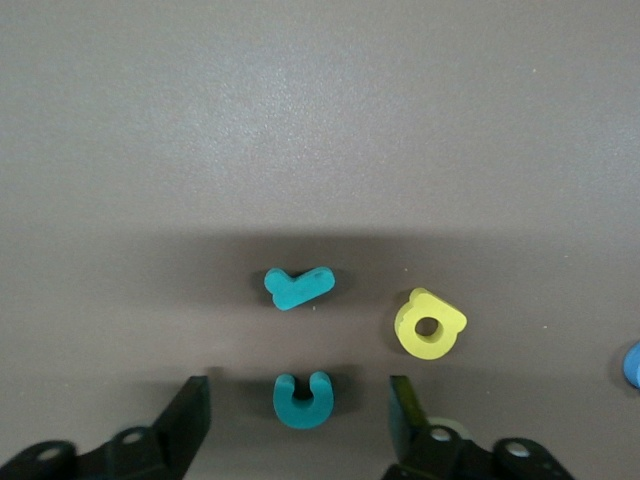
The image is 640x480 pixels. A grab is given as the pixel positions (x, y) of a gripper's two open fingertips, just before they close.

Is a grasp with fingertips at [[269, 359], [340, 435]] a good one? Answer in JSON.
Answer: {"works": false, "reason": "slips"}

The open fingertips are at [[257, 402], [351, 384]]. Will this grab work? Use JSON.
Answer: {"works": true}

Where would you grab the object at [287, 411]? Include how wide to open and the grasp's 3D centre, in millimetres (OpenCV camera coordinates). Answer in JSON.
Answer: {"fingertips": [[250, 404], [360, 390]], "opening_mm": 46, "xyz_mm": [-7, 65, 163]}

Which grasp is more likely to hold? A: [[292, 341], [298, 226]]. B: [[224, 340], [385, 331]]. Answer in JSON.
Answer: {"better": "A", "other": "misses"}

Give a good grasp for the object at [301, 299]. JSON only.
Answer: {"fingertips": [[218, 290], [382, 275]]}

